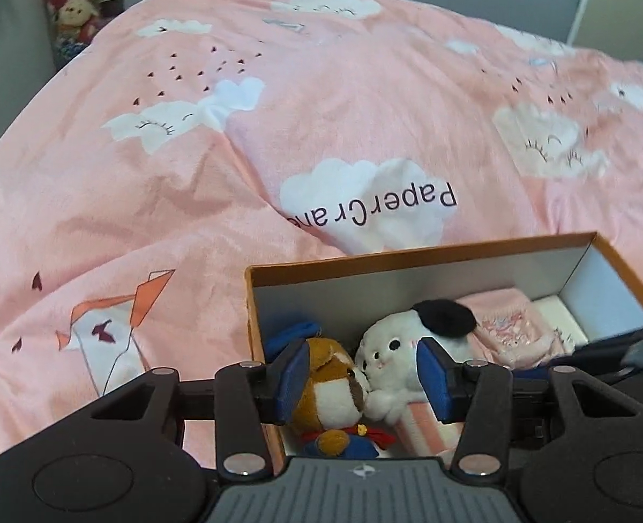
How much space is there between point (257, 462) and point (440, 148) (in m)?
0.377

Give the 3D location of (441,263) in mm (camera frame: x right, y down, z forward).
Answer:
(80, 2, 257)

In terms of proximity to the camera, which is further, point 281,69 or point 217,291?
point 281,69

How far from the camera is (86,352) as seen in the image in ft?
0.757

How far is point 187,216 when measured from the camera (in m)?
0.353

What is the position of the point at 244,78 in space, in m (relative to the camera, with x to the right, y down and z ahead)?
(-0.102, -0.230, 0.461)

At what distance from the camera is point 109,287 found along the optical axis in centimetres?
26.9

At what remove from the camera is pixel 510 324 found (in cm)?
27.2

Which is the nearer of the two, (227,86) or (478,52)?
(227,86)

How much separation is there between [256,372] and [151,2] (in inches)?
39.19

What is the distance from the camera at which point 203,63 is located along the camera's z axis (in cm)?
58.0

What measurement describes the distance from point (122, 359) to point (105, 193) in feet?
0.536

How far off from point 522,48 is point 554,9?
1.172 m

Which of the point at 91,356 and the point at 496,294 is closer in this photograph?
the point at 91,356

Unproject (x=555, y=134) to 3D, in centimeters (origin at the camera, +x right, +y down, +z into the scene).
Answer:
(34.6, -19.1, 49.8)

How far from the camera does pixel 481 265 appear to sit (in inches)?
10.62

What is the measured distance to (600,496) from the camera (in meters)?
0.043

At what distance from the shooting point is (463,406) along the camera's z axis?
9.7cm

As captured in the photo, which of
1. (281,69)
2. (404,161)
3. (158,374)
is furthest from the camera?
(281,69)

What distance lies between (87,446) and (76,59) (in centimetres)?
75.6

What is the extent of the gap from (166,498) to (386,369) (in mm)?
206

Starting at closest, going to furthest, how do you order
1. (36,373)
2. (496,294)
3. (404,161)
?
1. (36,373)
2. (496,294)
3. (404,161)

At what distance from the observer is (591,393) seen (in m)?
0.075
